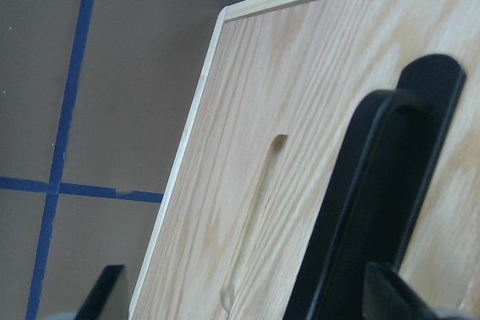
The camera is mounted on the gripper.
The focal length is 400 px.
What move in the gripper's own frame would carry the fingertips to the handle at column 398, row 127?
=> right 6.1 cm; up 5.8 cm; forward 1.3 cm
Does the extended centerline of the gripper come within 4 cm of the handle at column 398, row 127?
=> no
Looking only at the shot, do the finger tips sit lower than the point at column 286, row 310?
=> no
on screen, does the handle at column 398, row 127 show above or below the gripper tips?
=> above
